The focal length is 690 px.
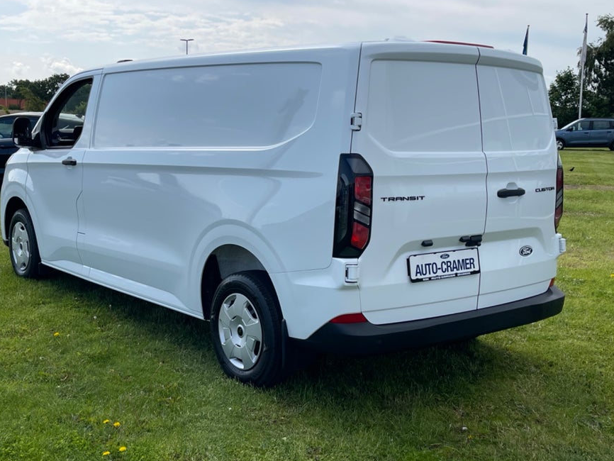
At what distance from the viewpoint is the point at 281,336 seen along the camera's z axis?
386cm

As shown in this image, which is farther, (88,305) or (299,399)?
(88,305)

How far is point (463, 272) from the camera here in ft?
12.7

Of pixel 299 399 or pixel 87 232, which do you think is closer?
pixel 299 399

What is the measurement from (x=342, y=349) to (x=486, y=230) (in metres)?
1.11

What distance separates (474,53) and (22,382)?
3317mm

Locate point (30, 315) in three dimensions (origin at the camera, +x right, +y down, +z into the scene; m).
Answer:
(-2.22, 0.68, 5.51)

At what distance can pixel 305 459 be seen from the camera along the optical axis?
3371mm

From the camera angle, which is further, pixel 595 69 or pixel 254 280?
pixel 595 69

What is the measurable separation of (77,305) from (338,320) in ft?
10.4

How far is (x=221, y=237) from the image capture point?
165 inches

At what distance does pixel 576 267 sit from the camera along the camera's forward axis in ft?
24.2

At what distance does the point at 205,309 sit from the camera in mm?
4534

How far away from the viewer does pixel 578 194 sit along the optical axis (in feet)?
47.4

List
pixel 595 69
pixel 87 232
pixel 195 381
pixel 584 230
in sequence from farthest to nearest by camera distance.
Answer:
pixel 595 69, pixel 584 230, pixel 87 232, pixel 195 381

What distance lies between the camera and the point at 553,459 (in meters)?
3.43

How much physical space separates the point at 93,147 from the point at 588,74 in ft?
195

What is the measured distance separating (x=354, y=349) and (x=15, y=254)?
15.0 ft

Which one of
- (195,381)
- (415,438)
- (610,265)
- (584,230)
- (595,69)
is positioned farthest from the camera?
(595,69)

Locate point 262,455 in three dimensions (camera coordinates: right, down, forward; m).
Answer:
(-0.22, 1.11, 3.40)

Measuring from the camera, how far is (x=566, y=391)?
423cm

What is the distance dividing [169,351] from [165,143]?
1.44 meters

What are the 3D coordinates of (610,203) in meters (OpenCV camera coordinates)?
(5.72, -0.50, 13.04)
